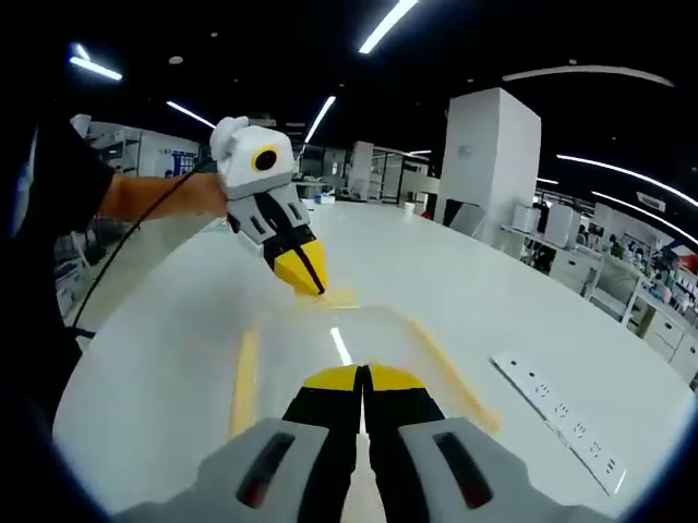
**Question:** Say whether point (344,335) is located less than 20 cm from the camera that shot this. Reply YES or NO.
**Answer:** NO

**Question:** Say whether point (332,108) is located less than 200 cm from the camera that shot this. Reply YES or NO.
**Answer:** NO

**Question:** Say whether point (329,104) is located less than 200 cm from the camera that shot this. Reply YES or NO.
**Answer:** NO

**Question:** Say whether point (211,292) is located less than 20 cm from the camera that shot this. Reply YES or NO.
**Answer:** NO

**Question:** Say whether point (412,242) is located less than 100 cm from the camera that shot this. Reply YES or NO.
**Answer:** YES

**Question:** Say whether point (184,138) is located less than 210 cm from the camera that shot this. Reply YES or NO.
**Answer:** NO

